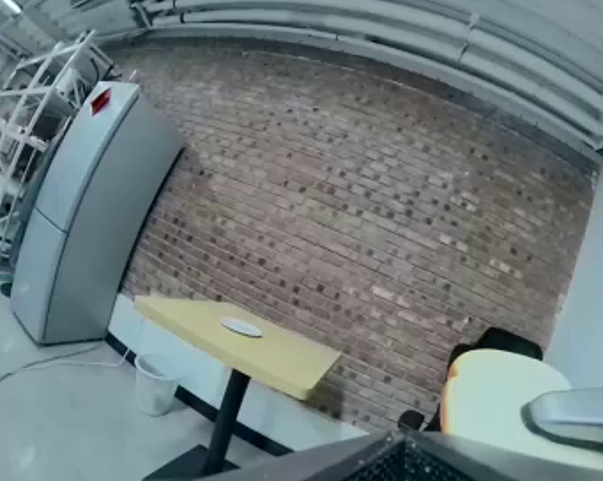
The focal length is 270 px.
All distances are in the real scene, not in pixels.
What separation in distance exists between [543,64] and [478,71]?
438 mm

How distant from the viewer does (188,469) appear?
1.01 metres

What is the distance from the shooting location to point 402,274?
138.4cm

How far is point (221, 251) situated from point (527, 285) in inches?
74.10

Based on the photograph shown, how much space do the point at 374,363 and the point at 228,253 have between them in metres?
1.10

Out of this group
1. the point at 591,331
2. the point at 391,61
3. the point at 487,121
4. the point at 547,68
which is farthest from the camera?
the point at 391,61

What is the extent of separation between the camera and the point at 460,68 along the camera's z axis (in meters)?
1.47

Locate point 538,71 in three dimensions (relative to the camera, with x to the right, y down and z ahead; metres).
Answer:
(1.199, -1.070, 1.042)

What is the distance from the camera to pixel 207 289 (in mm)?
1750

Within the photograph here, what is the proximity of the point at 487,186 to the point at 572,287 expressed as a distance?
32.86 inches

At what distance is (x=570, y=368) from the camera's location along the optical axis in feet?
2.46

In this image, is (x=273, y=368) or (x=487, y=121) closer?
(x=273, y=368)

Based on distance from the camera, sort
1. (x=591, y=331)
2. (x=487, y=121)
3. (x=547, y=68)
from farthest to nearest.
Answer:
(x=487, y=121) > (x=547, y=68) > (x=591, y=331)

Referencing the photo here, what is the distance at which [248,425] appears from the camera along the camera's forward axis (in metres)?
1.47

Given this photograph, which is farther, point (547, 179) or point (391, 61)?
point (391, 61)

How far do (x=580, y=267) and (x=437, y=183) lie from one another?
1050mm

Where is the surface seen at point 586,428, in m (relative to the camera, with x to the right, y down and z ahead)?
(0.133, 0.091, 0.059)

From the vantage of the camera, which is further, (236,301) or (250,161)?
(250,161)

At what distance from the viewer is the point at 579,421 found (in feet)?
0.21

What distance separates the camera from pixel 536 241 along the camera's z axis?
3.863 feet

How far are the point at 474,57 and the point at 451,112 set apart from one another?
15.20 inches

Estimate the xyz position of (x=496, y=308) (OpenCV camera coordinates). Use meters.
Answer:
(1.051, 0.353, 1.164)

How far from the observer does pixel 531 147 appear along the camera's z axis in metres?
1.34
